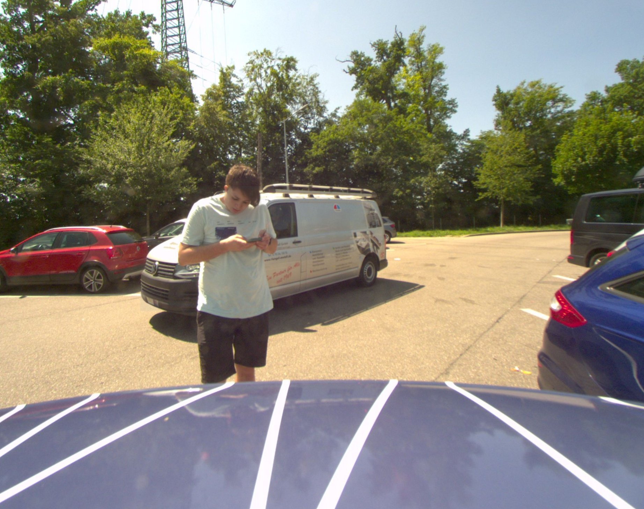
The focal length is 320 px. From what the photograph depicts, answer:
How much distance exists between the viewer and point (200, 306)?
70.9 inches

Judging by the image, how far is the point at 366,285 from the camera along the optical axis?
7.07m

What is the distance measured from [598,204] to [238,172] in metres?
21.0

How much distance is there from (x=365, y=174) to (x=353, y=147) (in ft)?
9.91

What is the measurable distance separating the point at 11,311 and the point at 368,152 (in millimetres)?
29346

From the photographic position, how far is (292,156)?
29566 millimetres

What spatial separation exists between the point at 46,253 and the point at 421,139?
32.4 metres

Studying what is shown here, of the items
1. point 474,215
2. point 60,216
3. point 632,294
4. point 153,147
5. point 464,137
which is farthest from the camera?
point 464,137

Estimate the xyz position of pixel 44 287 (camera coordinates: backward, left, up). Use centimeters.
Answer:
(-638, 607, -74)

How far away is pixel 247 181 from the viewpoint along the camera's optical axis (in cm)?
2400

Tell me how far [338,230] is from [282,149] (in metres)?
23.5

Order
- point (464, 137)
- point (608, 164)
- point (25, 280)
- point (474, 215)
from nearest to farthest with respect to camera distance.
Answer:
point (25, 280), point (608, 164), point (474, 215), point (464, 137)

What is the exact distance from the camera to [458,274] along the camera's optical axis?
916cm

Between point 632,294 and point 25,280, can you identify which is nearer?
point 632,294

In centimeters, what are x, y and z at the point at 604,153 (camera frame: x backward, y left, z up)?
(-2600, -2111, 776)

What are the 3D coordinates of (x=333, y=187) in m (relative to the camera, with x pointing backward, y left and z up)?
(-26.27, -0.80, 5.55)

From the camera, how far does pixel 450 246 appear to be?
1650cm

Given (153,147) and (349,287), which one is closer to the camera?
(349,287)

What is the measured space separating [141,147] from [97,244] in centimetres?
1086

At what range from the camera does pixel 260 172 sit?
2459 cm

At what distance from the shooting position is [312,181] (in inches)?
1020

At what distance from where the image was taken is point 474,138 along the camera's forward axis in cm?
4403

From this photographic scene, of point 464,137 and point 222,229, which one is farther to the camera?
point 464,137
